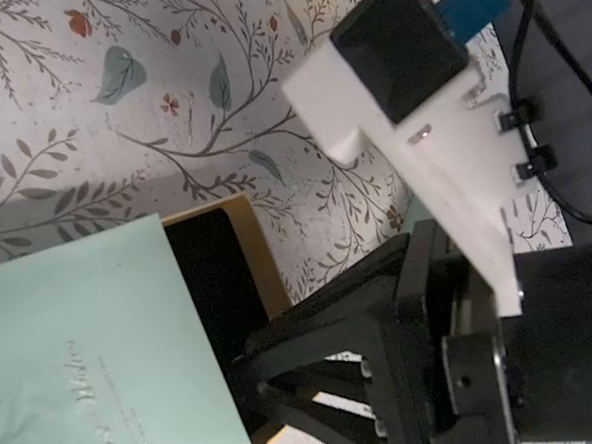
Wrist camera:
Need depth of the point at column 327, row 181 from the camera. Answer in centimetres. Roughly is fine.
Approximately 34 centimetres.
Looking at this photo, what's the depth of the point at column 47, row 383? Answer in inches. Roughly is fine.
About 6 inches.
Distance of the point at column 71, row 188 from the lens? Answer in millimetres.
Looks like 211 millimetres.
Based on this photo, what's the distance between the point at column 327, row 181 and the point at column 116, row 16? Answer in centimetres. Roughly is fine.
15 centimetres or so.
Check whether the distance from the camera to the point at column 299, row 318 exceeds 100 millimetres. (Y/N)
Y
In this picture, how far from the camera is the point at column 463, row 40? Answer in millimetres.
I'd say 147 millimetres.
